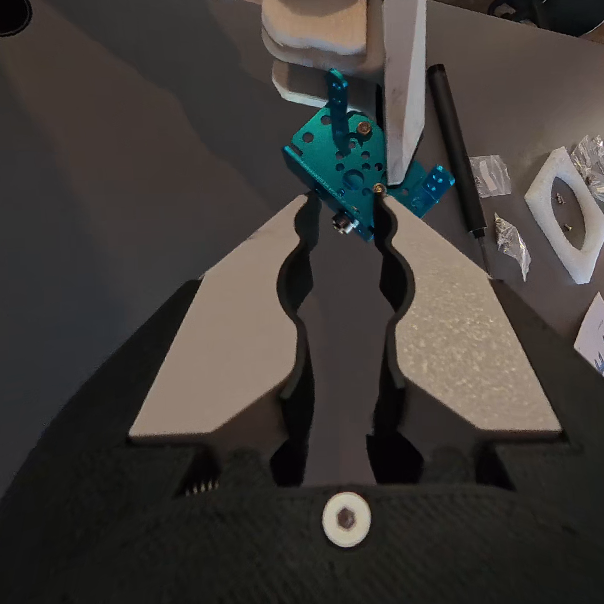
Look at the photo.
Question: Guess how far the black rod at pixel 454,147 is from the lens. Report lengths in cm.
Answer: 32.2 centimeters, roughly.

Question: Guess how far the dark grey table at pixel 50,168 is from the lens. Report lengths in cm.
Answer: 19.3 centimeters, roughly.

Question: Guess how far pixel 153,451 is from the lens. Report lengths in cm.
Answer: 7.0 centimeters, roughly.

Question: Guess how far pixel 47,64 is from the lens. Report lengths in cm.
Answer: 19.5 centimeters, roughly.

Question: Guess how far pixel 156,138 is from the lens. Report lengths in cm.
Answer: 21.7 centimeters, roughly.

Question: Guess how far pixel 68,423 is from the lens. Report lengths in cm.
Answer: 7.5 centimeters, roughly.

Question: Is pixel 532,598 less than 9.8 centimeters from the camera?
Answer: Yes

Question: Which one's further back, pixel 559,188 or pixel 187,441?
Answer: My answer is pixel 559,188.

